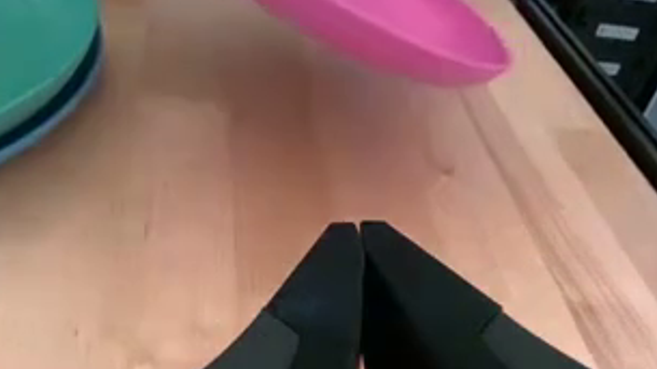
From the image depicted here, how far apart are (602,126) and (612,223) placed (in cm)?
9.3

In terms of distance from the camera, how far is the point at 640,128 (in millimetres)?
425

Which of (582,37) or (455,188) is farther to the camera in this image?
(582,37)

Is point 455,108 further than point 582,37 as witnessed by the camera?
No

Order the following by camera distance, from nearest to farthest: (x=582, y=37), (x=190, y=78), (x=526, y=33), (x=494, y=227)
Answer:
(x=494, y=227), (x=190, y=78), (x=526, y=33), (x=582, y=37)

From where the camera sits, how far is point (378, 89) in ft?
1.332

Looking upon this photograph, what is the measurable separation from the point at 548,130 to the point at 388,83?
9.6cm

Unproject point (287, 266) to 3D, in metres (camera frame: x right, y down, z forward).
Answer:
(-0.017, 0.033, 0.286)

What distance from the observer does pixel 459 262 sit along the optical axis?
31.1 cm

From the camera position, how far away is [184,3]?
43.7cm

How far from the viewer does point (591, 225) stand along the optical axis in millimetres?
350

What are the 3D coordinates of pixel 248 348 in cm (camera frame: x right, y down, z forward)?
(-0.8, 1.5, 6.6)

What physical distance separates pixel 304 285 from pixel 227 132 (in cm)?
27.0

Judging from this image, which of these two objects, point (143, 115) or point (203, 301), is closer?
point (203, 301)

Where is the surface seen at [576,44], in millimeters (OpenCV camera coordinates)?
(175, -100, 499)

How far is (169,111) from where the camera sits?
34.7cm

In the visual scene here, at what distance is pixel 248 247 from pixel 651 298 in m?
0.180

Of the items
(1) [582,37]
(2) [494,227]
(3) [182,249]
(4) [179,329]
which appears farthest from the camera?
(1) [582,37]

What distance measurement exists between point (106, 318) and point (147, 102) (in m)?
0.136

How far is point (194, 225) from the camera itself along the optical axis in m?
0.292

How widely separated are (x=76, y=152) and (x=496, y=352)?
10.89 inches

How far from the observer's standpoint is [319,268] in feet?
0.283

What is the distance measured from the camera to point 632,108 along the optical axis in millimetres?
438
